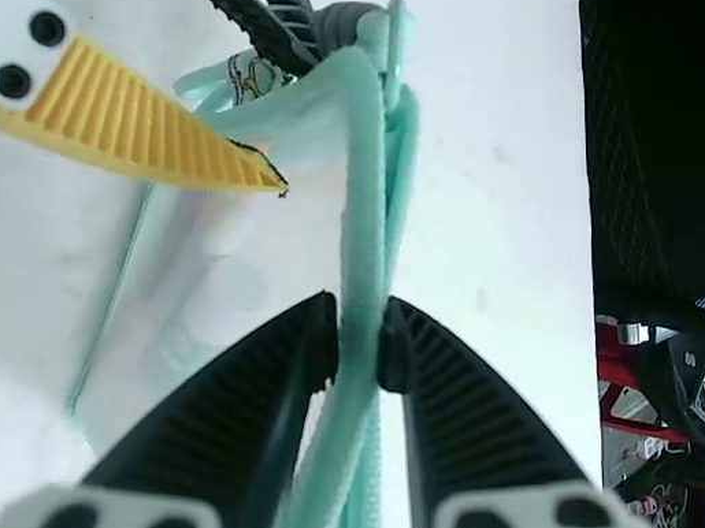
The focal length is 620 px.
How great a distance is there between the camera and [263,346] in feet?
0.370

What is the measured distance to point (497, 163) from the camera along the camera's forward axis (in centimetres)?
37.0

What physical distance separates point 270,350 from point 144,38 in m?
0.196

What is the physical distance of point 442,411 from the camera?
98 mm

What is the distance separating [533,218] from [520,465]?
0.325 metres

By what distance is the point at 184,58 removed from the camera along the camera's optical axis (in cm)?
26.7

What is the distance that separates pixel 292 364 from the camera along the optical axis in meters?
0.108

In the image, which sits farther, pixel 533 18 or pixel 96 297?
pixel 533 18

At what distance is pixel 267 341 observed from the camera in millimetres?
114

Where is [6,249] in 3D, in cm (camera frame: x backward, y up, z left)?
(-24.5, 0.6, 13.3)

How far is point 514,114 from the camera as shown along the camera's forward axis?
0.373 metres

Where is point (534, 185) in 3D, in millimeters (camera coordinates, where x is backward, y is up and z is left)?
(-390, 51, -117)

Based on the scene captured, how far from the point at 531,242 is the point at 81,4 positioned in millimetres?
282

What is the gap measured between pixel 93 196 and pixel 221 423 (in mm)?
192

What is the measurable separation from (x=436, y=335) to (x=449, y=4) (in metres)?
0.275

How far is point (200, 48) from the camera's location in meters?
0.270

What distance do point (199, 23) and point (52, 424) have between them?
0.592 ft

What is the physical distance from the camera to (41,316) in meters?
0.255

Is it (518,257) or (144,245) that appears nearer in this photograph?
(144,245)

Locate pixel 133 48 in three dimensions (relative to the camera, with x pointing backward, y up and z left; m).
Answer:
(-0.256, 0.089, 0.090)

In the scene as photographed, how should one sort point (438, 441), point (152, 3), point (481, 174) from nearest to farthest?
point (438, 441), point (152, 3), point (481, 174)

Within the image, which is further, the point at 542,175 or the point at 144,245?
the point at 542,175

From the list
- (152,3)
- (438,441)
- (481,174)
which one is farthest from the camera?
(481,174)
